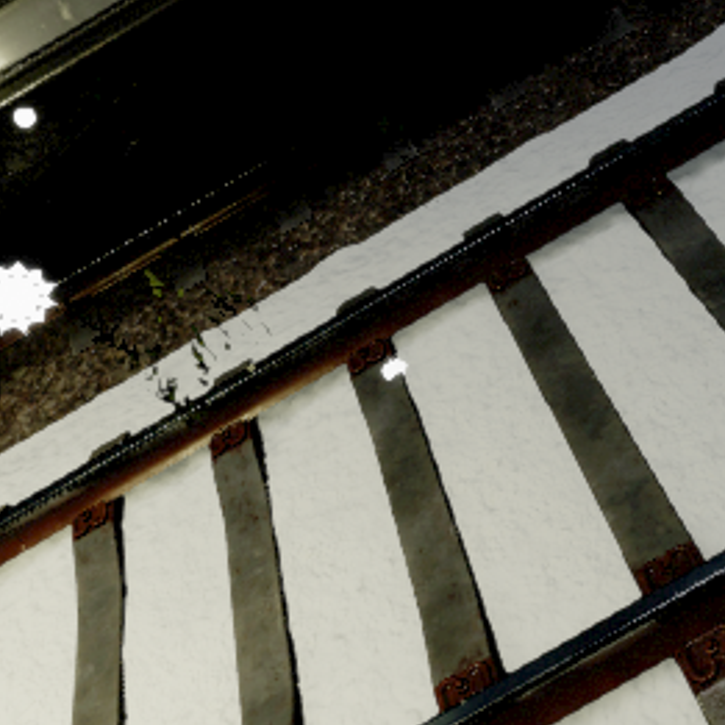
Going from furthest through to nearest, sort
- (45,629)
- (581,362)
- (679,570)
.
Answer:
(45,629) > (581,362) > (679,570)

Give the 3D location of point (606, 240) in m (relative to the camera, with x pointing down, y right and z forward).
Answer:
(-0.58, 1.16, 4.02)

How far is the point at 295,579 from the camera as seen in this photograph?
3780 mm

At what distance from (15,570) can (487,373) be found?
2551 millimetres

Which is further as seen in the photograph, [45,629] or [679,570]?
[45,629]

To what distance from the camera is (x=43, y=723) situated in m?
4.06

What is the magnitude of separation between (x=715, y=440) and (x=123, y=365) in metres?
3.86

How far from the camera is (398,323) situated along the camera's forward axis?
169 inches

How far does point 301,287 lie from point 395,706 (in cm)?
282

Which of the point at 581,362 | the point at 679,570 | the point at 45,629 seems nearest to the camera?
the point at 679,570

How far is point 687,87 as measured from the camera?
4.55m

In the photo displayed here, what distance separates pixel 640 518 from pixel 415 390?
139 centimetres

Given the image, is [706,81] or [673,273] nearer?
[673,273]

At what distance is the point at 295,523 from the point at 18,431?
2673mm

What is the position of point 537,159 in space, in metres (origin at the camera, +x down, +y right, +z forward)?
(-1.15, 1.01, 4.91)

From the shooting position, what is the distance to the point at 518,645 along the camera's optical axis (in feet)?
9.88

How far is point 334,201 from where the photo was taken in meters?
5.73

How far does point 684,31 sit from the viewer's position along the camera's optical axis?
5.01m

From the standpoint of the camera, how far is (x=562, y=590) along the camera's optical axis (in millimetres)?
3058

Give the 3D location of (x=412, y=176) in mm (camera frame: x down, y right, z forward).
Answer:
(-1150, 342, 5501)

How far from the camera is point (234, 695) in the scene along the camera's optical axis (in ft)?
11.7

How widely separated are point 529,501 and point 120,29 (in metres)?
3.42
